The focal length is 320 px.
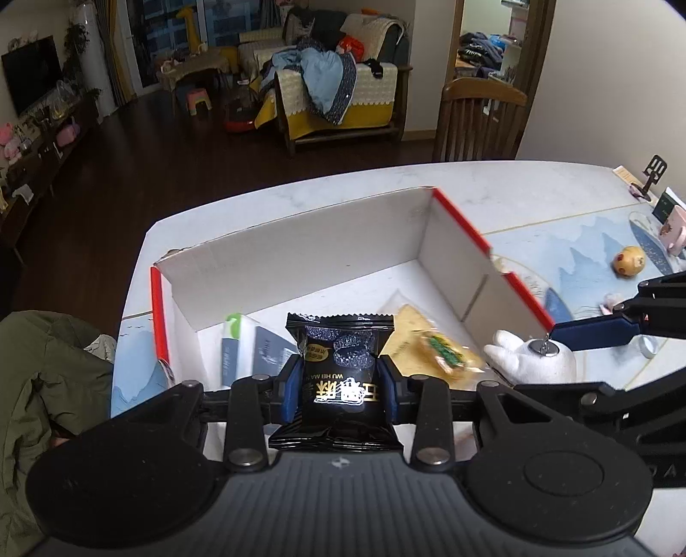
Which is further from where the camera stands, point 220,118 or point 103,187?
point 220,118

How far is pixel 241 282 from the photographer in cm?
30.1

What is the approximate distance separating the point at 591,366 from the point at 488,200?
30.9 centimetres

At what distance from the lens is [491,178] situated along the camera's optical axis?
523 mm

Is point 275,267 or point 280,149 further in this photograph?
point 280,149

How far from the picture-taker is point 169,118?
2520 millimetres

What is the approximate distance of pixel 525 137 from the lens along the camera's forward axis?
3.587ft

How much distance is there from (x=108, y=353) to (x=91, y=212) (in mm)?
1738

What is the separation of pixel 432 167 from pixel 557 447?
552 millimetres

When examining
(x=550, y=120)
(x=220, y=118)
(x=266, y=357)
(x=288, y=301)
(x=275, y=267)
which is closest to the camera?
(x=266, y=357)

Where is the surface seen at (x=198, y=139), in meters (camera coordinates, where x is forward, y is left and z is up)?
(2.130, 1.102, 1.130)

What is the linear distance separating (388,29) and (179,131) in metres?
1.872

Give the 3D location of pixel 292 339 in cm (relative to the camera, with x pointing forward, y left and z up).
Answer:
(32.0, 4.9, -5.4)

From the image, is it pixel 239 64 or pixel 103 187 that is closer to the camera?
pixel 103 187

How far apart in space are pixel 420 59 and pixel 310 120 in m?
0.844

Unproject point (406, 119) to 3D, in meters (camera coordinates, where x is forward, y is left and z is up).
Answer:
(1.924, -0.442, 1.115)

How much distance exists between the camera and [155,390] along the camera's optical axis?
278 millimetres

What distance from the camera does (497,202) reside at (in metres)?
0.478

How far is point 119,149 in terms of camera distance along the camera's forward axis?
2180 mm

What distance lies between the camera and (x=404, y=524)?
0.042 m

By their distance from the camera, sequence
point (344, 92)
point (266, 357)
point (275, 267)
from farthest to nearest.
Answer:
1. point (344, 92)
2. point (275, 267)
3. point (266, 357)

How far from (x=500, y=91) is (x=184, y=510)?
53.02 inches

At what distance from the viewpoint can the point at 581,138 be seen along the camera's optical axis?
825 mm
